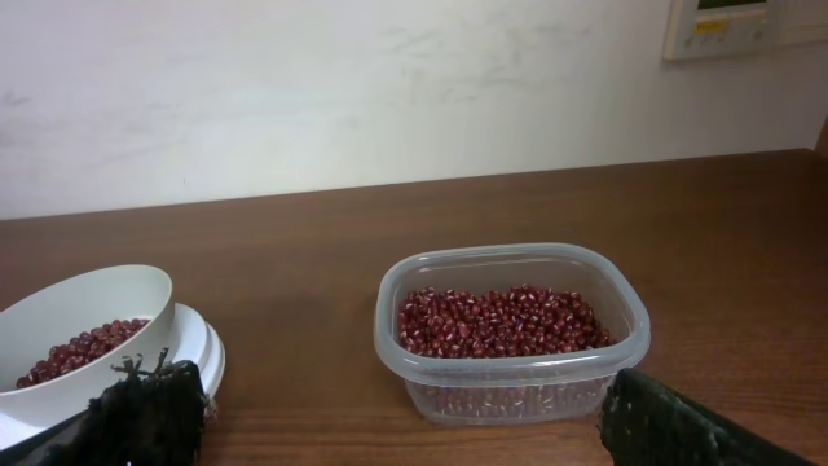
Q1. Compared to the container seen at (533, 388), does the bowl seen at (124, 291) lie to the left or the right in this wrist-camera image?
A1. left

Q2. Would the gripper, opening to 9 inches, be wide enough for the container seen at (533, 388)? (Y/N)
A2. Y

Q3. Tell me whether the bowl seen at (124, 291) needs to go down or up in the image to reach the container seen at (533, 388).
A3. down

